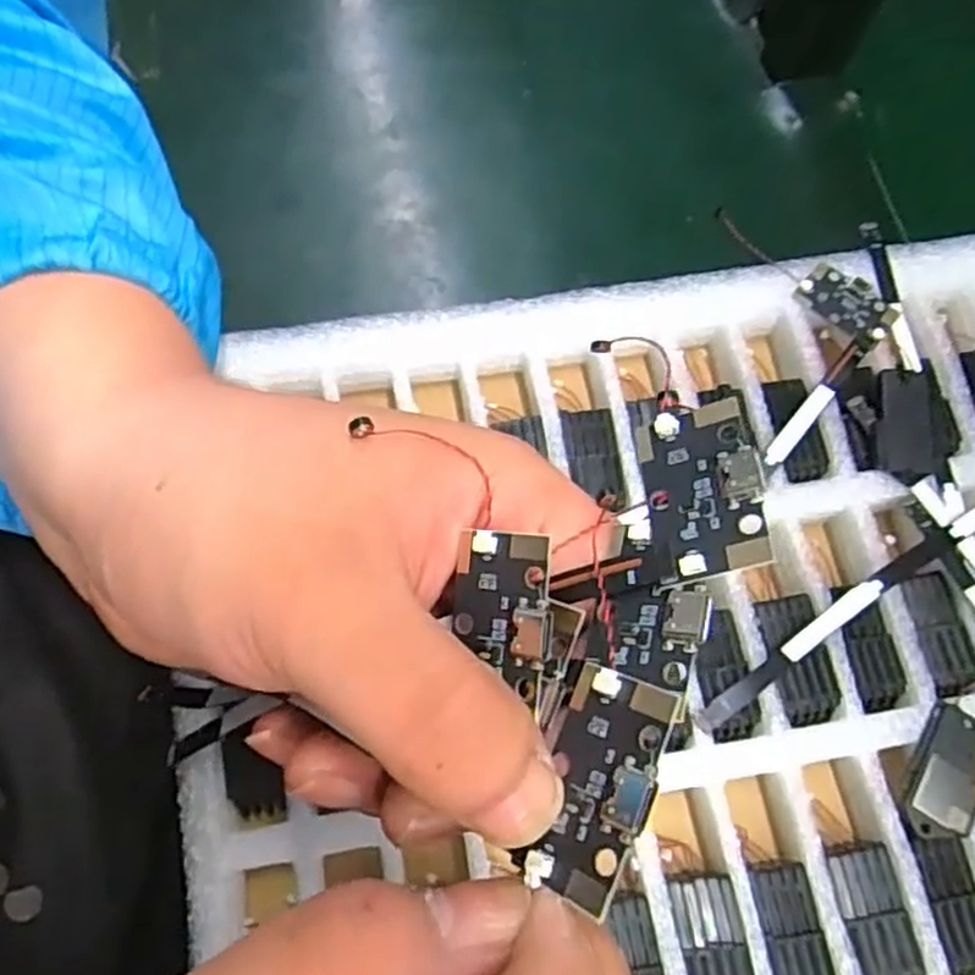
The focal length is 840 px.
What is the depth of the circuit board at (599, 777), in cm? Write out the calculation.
Edge pixels: (635, 678), (562, 898)
Actual size ≈ 3.8 cm
Size in the image = √((635 − 562)² + (898 − 678)²) = 232 px
Distance = focal length × actual size / size in the image = 840 × 3.8 / 232 = 13.8 cm
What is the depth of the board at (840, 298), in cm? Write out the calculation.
Edge pixels: (812, 270), (882, 337)
Actual size ≈ 3.6 cm
Size in the image = √((882 − 812)² + (337 − 270)²) = 97 px
Distance = focal length × actual size / size in the image = 840 × 3.6 / 97 = 31.2 cm
